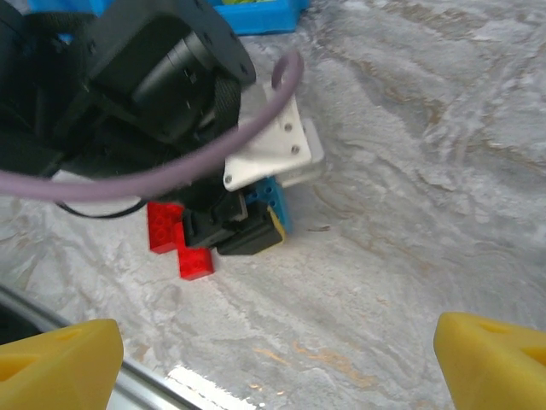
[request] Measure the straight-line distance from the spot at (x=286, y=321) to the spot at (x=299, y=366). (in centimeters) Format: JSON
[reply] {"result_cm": 4.1}
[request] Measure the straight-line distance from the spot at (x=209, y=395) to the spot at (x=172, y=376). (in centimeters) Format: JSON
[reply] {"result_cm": 4.5}
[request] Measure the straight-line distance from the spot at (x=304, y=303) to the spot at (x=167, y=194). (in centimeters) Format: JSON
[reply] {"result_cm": 17.1}
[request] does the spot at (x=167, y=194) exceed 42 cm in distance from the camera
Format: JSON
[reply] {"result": false}
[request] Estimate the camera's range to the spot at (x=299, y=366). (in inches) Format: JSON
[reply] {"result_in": 11.9}
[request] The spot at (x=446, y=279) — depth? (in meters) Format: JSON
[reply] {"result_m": 0.291}
